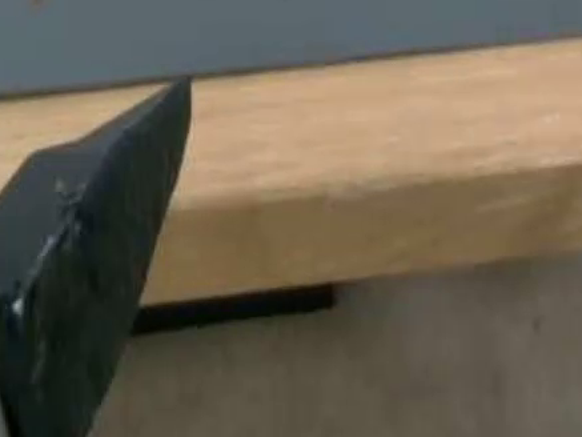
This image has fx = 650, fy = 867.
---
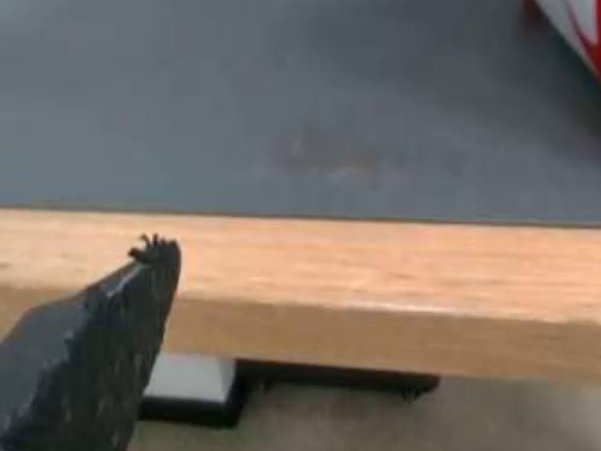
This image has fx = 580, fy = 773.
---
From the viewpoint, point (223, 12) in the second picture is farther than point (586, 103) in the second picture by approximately 18.2 cm.
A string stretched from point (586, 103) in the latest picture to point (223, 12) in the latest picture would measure 30.0 cm.
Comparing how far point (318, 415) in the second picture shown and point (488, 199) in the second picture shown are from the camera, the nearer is point (488, 199) in the second picture shown.
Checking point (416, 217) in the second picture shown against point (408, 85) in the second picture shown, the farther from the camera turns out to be point (408, 85) in the second picture shown.
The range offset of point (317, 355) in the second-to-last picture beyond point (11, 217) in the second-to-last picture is 99.5 cm.
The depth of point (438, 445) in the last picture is 114.7 cm.
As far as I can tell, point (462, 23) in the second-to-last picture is 18.1 cm from the camera.
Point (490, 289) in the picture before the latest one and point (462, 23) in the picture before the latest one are 99.4 cm apart.
